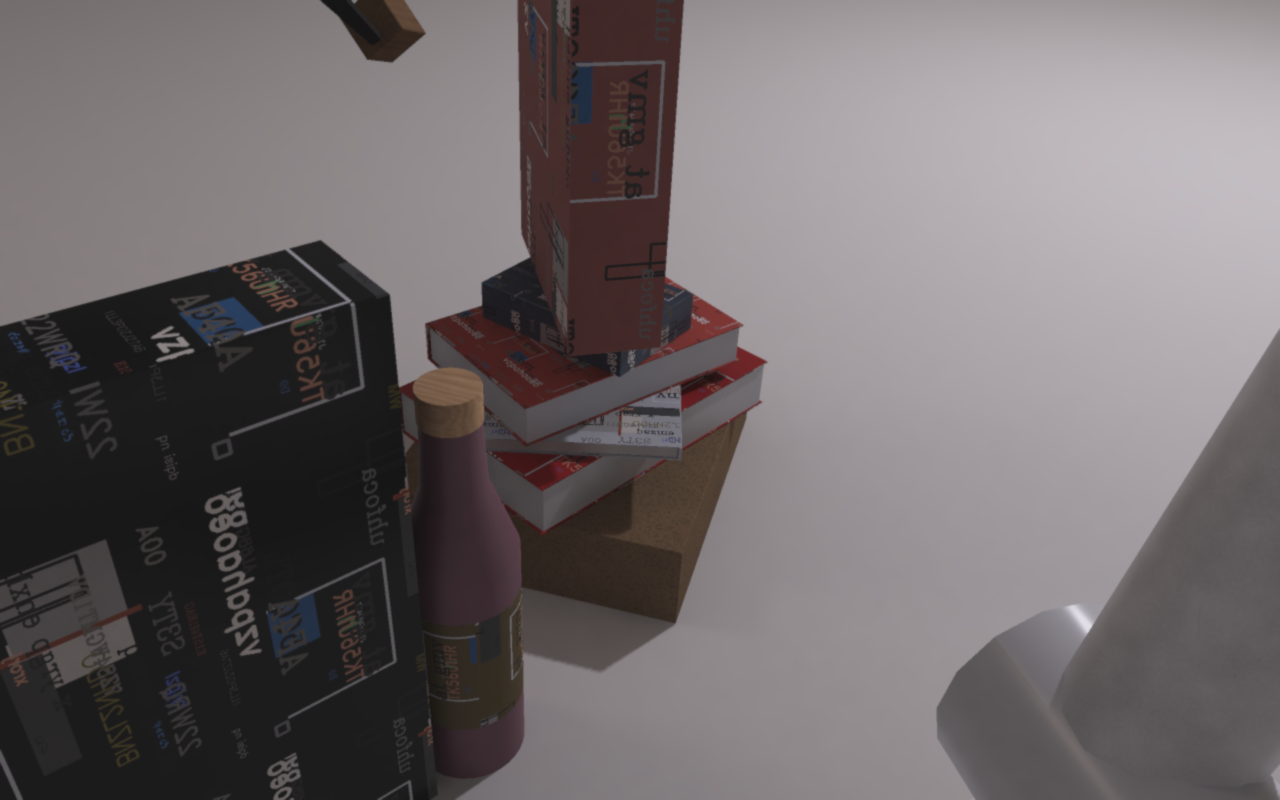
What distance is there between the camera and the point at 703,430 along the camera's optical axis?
2.404 feet

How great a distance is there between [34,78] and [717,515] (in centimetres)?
122.5

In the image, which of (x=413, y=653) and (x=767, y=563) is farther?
(x=767, y=563)

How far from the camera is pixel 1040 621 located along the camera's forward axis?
442 mm

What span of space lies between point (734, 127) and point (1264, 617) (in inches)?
45.54

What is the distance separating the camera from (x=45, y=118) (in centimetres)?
132.7

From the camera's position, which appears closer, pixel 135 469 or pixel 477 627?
pixel 135 469

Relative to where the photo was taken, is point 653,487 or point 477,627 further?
point 653,487

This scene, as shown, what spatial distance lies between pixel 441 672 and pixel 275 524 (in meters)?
0.151

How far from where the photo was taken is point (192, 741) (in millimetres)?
431

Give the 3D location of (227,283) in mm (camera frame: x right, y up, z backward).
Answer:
(-151, 43, -393)

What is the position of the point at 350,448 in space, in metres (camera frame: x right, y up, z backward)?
(-0.112, -0.019, -0.415)

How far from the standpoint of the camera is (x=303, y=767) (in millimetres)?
482

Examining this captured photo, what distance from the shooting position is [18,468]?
33.2 cm

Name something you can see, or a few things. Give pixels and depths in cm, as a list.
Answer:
- cube (390,27): 67.0 cm

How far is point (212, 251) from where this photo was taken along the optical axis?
1055 millimetres

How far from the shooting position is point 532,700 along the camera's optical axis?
61.5 cm

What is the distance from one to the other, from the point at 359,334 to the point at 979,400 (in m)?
0.637
